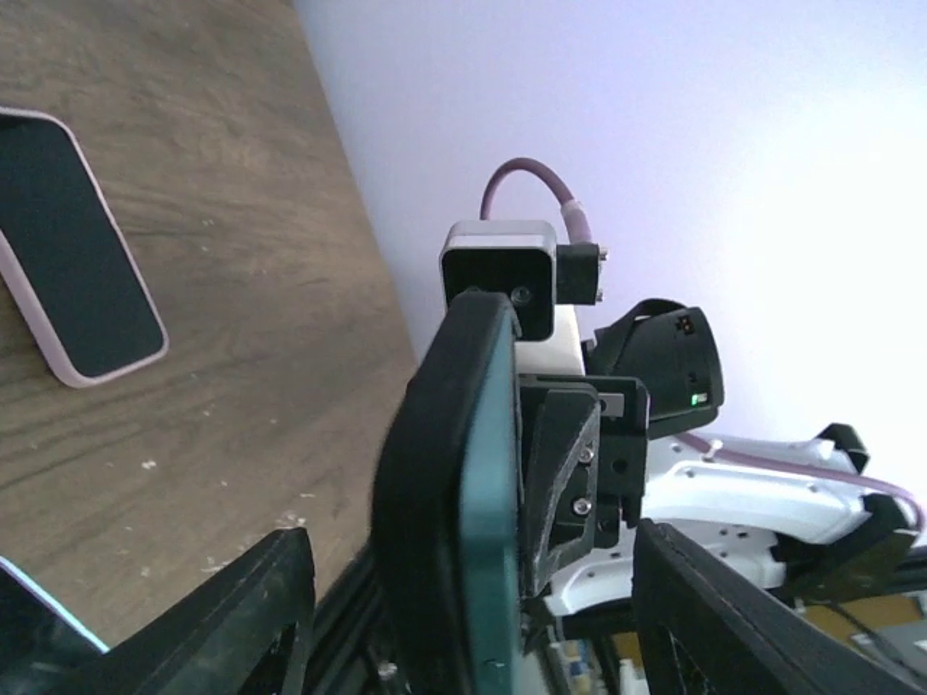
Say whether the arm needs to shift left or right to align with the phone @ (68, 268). left
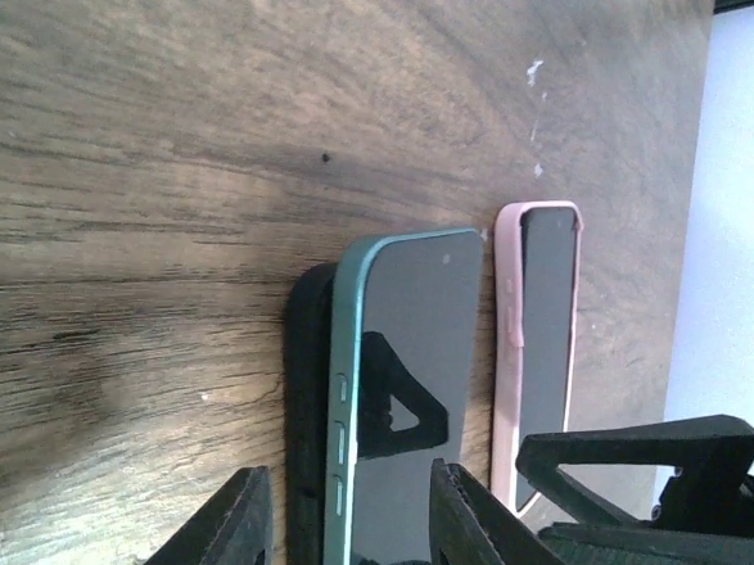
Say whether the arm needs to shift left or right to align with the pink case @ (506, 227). right
